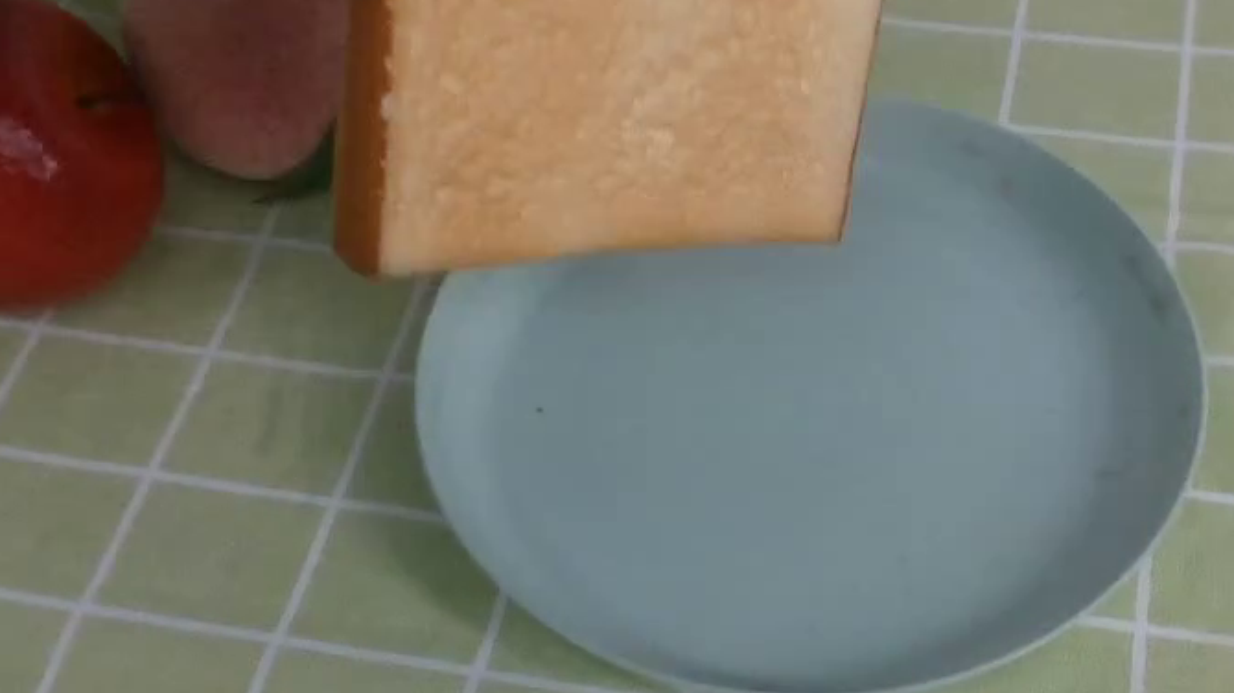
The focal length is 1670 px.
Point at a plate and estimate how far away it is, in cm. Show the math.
Pixel: (814, 461)
Endpoints: (483, 568), (1175, 285)
Apparent size = sqrt((1175 - 483)**2 + (568 - 285)**2) = 748 px
Actual size ~ 18.4 cm
Depth = focal length * actual size / apparent size = 1670 * 18.4 / 748 = 41.1 cm
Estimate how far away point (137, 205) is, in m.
0.430
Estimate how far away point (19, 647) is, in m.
0.391
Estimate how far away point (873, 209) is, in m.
0.450
